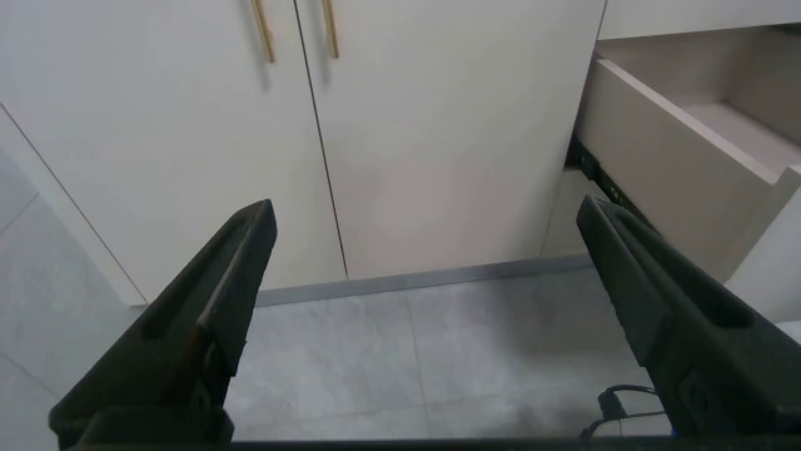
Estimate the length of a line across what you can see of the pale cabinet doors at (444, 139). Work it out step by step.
True size ≈ 40.3 cm
Edges: (323, 139), (567, 139)
Apparent size = 567 − 323 = 244 px
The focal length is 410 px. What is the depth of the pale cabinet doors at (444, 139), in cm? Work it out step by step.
Distance = focal length × true size ÷ apparent size = 410 × 40.3 ÷ 244 = 67.7 cm
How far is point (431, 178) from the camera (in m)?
0.71
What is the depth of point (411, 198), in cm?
72.7
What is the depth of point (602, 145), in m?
0.64
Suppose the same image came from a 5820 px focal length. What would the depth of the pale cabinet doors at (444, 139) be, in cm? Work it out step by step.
Distance = focal length × true size ÷ apparent size = 5820 × 40.3 ÷ 244 = 961.3 cm
